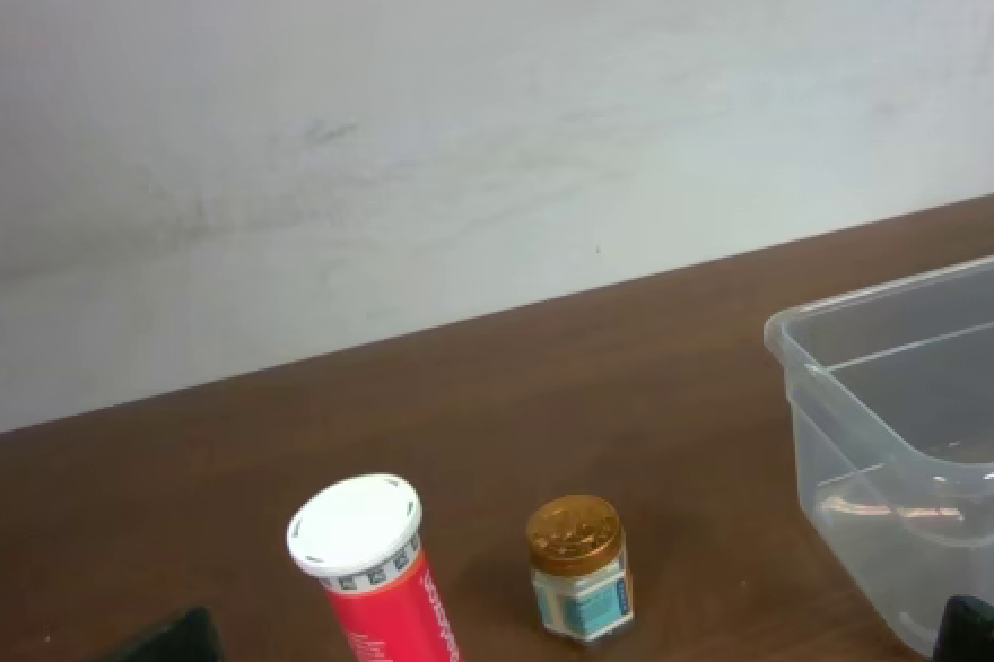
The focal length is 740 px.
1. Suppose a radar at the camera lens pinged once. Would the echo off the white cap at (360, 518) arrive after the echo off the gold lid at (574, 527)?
No
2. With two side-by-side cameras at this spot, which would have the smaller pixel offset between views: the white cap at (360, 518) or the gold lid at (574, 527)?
The gold lid
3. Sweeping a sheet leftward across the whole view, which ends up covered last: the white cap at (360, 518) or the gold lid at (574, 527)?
The white cap
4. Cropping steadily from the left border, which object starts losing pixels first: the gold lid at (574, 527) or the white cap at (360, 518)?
The white cap
